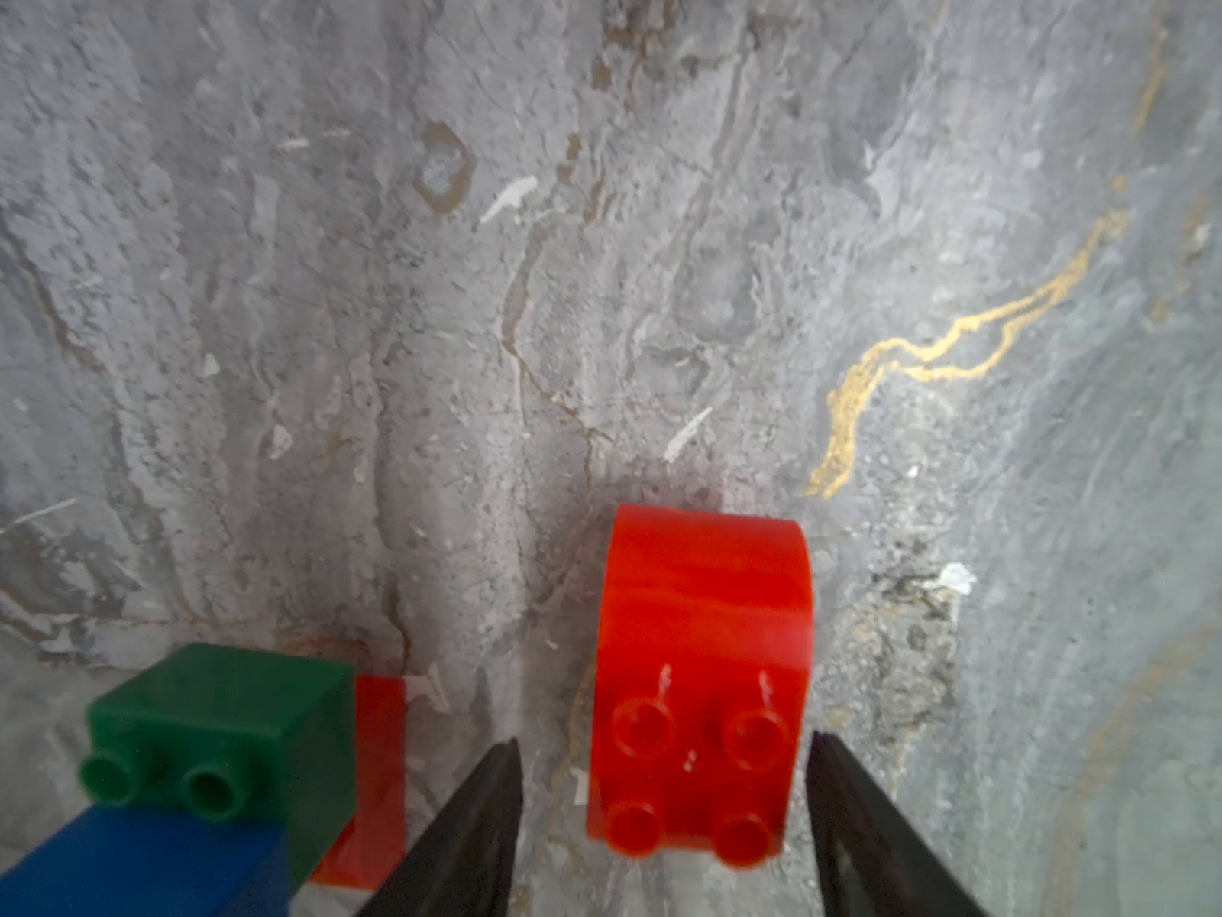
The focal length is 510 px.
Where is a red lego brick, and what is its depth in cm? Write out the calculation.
Location: (706, 635)
Edge pixels: (596, 677), (804, 698)
Apparent size = sqrt((804 - 596)^2 + (698 - 677)^2) = 209 px
Real size ≈ 2.9 cm
Depth = focal length * real size / apparent size = 510 * 2.9 / 209 = 7.1 cm
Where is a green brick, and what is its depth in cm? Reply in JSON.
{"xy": [227, 733], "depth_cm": 8.0}
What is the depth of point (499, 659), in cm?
11.8
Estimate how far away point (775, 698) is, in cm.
7.1
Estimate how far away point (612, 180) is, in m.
0.097
